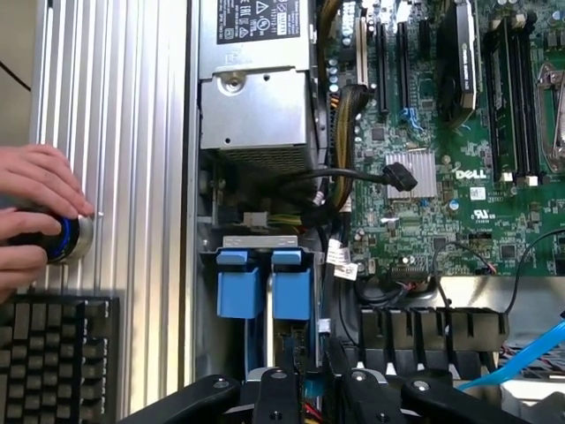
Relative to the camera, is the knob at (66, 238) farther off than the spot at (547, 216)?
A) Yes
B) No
A)
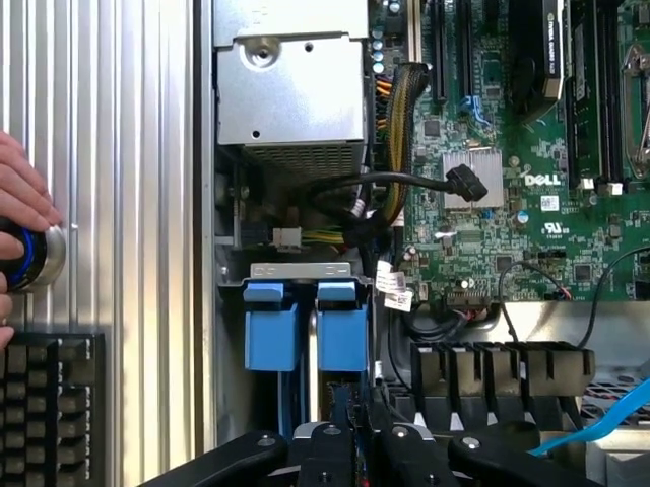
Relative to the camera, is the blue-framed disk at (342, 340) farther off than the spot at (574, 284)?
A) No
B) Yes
A)
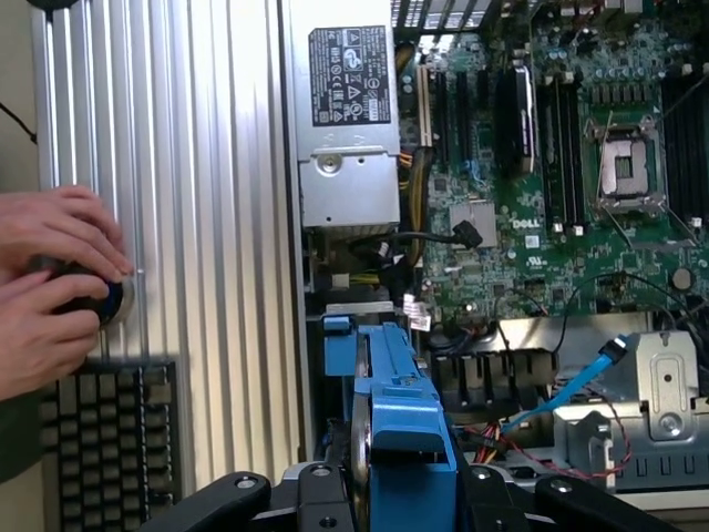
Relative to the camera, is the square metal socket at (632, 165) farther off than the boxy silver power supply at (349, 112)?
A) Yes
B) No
A)
